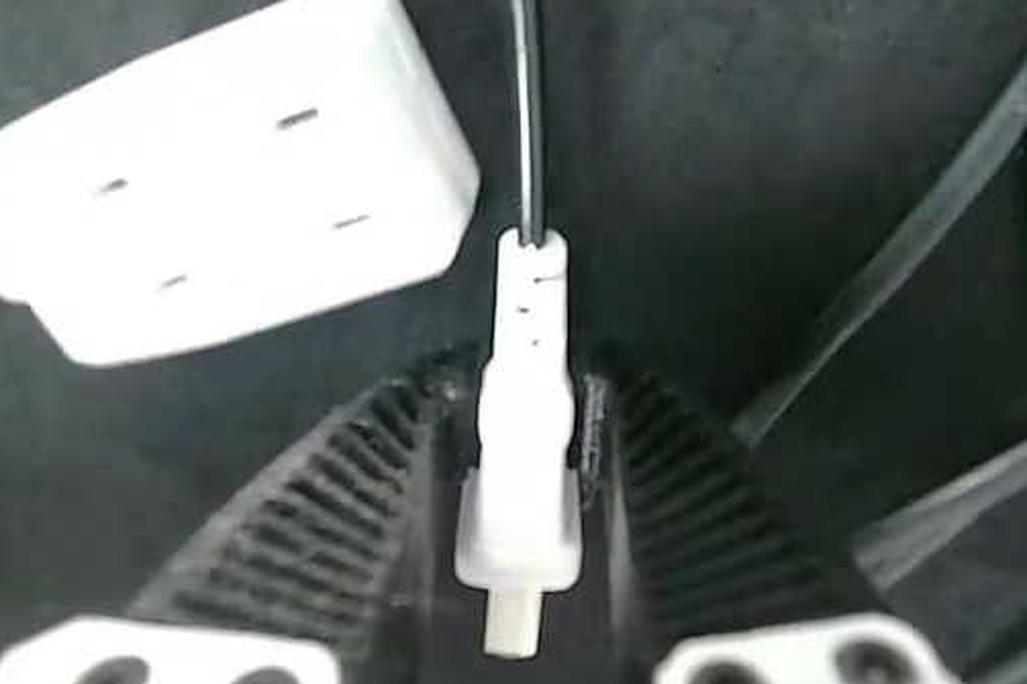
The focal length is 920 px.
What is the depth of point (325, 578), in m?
0.09
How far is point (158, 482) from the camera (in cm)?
14.2
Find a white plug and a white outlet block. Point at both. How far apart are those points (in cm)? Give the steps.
White plug: at (519, 507), depth ≈ 11.4 cm
White outlet block: at (270, 170), depth ≈ 9.4 cm
Offset in the image plane ≈ 4.7 cm
Depth offset = 11.4 - 9.4 = 2.0 cm
Distance = sqrt(offset in the image plane^2 + depth offset^2) = sqrt(4.7^2 + 2.0^2) = 5.1 cm
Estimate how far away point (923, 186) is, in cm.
11.2
